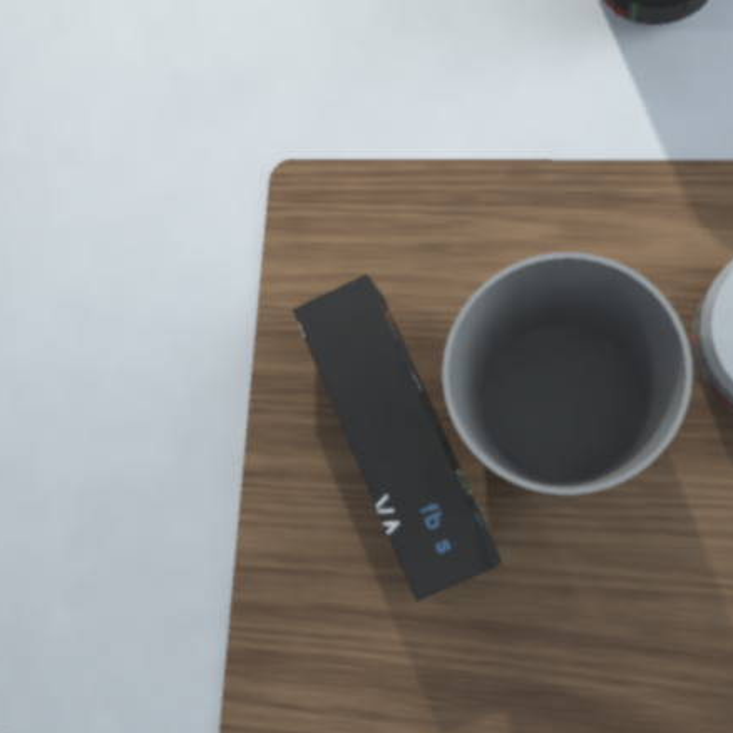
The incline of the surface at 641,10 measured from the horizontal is 90°.
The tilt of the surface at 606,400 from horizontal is 0°.
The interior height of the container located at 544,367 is 100 mm.
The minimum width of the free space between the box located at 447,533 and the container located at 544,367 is 14 mm.
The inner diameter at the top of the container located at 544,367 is 89 mm.
